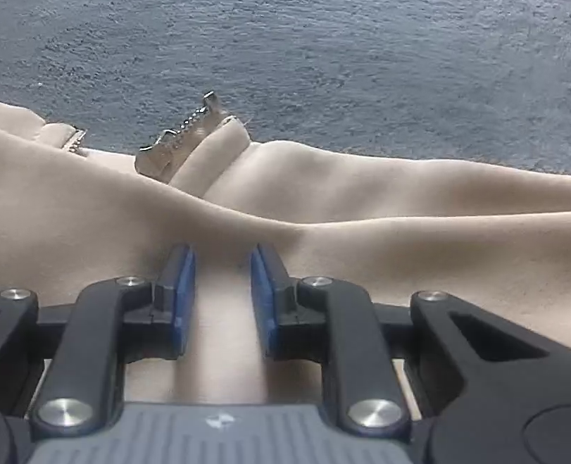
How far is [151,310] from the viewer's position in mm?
97

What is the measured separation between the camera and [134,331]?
9.0 centimetres

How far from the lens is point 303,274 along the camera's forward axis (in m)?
0.137

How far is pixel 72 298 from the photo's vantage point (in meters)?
0.131

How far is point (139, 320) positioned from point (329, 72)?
0.151m

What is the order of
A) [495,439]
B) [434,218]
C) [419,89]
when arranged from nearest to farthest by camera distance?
[495,439] < [434,218] < [419,89]

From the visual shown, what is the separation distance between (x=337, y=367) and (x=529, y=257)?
8.4cm

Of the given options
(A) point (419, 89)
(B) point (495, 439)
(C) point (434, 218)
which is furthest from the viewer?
(A) point (419, 89)

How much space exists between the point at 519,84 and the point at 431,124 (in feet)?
0.155

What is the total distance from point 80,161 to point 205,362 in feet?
0.246

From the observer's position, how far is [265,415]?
64 millimetres

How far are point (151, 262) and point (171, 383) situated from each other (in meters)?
0.033

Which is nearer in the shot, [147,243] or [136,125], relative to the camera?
[147,243]

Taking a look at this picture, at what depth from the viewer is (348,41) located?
8.55 inches

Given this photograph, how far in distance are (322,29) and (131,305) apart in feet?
0.561

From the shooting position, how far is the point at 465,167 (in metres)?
0.157

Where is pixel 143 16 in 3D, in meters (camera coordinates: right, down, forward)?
(-0.068, -0.105, 0.235)

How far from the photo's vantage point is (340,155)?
6.35 inches

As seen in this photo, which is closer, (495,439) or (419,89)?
(495,439)

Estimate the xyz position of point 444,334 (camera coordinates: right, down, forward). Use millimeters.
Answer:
(26, 17, 81)

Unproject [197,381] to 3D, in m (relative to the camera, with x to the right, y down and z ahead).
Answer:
(-0.021, 0.038, 0.127)

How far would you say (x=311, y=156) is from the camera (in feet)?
0.531

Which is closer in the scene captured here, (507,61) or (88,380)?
(88,380)
